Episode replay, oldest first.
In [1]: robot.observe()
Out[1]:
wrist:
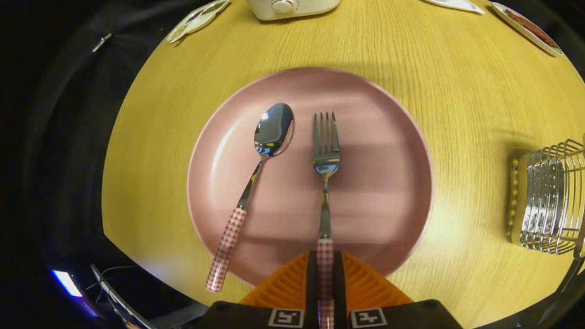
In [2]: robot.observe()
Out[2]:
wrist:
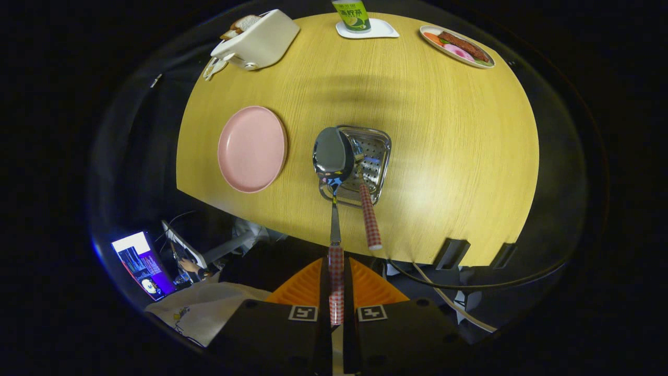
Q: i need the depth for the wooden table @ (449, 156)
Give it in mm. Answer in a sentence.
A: The range from the camera to the wooden table @ (449, 156) is 240 mm.
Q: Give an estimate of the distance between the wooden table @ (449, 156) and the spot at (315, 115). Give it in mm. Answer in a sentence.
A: The estimated distance from the spot at (315, 115) to the wooden table @ (449, 156) is 253 mm.
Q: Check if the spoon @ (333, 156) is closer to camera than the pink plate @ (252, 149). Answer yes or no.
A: yes
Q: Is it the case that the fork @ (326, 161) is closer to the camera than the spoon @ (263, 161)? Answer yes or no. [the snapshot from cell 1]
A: yes
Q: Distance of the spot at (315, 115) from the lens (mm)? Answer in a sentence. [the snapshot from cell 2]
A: The spot at (315, 115) is at a depth of 285 mm.
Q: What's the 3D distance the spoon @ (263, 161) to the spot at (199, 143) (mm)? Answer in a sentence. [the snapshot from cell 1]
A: A straight line from the spoon @ (263, 161) to the spot at (199, 143) would be 65 mm long.
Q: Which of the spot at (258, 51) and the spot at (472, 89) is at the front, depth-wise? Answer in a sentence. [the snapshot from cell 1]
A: Checking the spot at (258, 51) against the spot at (472, 89), the one with less depth is the spot at (472, 89).
